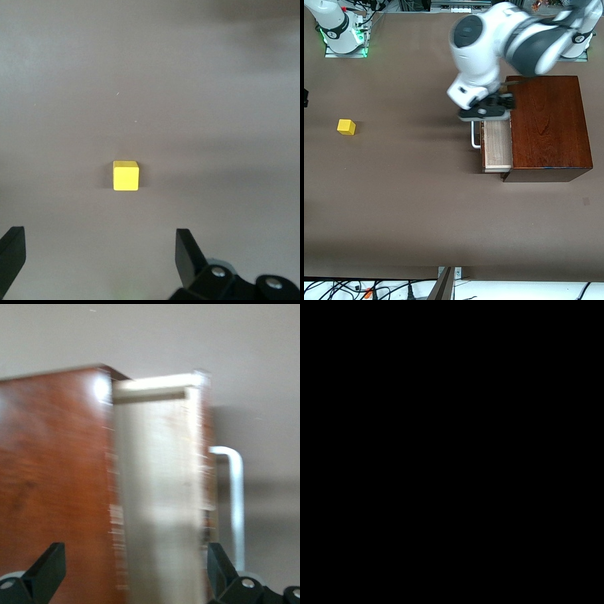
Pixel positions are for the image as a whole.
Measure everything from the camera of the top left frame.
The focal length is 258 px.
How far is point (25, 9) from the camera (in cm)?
49.1
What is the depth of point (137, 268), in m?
0.617
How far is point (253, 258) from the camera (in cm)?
61.4
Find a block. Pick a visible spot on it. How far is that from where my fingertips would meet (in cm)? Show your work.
Where the fingertips would meet: pixel (102, 235), depth ~ 16.4 cm
Block: pixel (125, 176), depth ~ 51.6 cm
Ahead = object depth - fingertip depth = 51.6 - 16.4 = 35.2 cm
Right of the fingertips ~ 2.1 cm
Down from the fingertips ~ 1.1 cm
Straight-line distance = sqrt(ahead**2 + right**2 + down**2) = sqrt(35.2**2 + 2.1**2 + 1.1**2) = 35.3 cm
